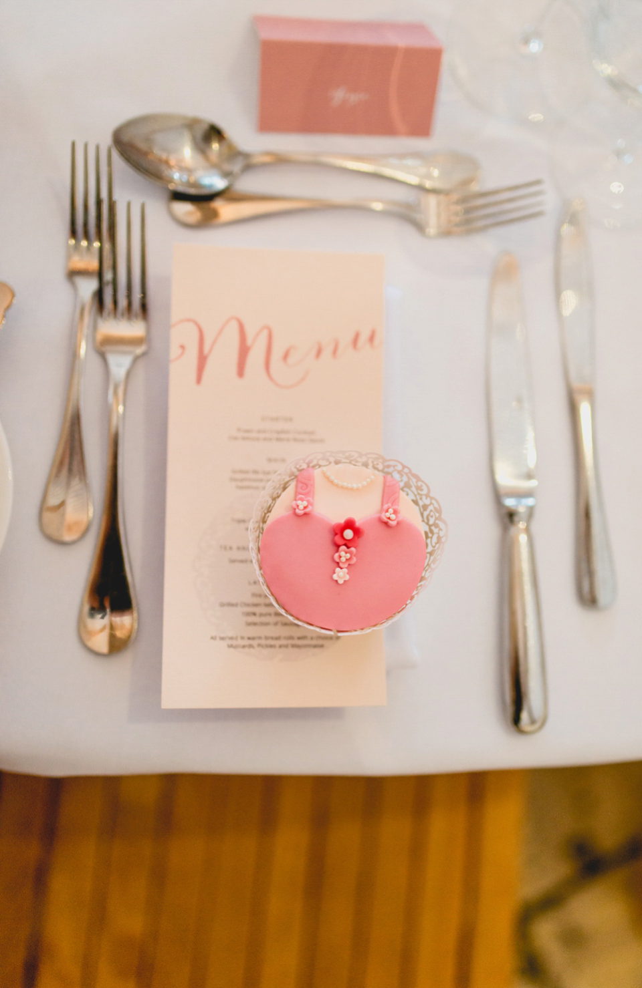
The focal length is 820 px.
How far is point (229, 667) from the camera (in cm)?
35.7
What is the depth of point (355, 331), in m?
0.383
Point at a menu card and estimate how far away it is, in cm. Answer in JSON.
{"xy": [233, 437], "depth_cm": 37.2}
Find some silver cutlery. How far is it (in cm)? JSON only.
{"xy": [515, 491], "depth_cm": 39.3}
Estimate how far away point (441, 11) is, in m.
0.428
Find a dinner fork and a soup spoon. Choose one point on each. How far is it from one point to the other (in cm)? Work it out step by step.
Dinner fork: at (118, 355), depth ≈ 38.3 cm
Soup spoon: at (223, 161), depth ≈ 40.5 cm
Difference in the image plane ≈ 11.0 cm
Depth difference = 40.5 - 38.3 = 2.2 cm
Total distance = √(difference in the image plane² + depth difference²) = √(11.0² + 2.2²) = 11.2 cm
